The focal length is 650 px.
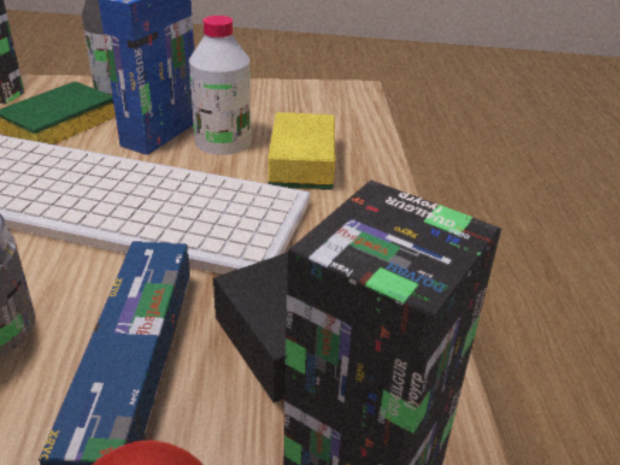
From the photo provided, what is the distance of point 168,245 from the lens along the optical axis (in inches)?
20.61

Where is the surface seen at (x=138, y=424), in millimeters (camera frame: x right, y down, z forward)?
(-105, 117, 405)

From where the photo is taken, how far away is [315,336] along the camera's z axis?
291 millimetres

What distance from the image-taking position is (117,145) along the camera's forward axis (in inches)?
28.47

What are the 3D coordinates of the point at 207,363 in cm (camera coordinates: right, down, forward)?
(-7.4, 9.4, 47.4)

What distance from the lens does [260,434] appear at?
428mm

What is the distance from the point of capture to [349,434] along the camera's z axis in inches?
12.30

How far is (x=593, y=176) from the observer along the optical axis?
206.4cm

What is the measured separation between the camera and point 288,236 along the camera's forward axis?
0.58 metres

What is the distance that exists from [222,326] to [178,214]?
0.14 meters

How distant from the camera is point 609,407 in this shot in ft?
4.35

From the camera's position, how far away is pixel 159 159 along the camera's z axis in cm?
70.2

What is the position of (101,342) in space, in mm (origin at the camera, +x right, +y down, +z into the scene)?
(-139, 73, 438)
